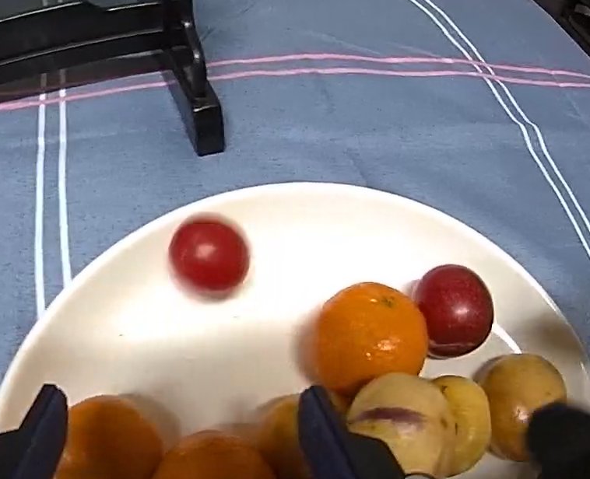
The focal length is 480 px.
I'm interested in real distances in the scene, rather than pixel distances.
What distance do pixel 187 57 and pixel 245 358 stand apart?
6.59 inches

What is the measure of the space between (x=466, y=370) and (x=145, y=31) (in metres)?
0.252

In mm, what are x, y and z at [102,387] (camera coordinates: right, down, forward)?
(-70, 56, 162)

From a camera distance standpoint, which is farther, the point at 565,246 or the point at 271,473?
the point at 565,246

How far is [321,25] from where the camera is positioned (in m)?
0.334

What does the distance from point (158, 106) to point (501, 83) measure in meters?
0.253

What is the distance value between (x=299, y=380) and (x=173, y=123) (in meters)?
0.168

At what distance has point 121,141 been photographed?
0.841ft

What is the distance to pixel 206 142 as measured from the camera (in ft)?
0.848

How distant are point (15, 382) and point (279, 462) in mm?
94

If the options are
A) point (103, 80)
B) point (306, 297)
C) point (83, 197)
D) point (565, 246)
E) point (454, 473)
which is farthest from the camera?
point (103, 80)

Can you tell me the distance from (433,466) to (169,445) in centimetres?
9.6

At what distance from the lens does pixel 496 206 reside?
0.872 feet

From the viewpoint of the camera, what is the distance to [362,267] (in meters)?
0.213

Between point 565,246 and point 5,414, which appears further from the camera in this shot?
point 565,246

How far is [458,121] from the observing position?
0.298 meters

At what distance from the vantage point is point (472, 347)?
18.9cm

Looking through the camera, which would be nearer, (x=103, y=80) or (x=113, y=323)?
(x=113, y=323)

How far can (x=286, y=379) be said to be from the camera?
0.187 meters

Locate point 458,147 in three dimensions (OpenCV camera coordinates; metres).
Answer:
(0.104, -0.057, 0.285)

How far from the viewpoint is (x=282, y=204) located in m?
0.207

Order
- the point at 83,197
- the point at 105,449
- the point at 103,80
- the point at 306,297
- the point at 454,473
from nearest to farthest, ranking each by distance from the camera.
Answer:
the point at 105,449 < the point at 454,473 < the point at 306,297 < the point at 83,197 < the point at 103,80

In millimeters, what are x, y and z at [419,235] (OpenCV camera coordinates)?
(58, -2, 216)
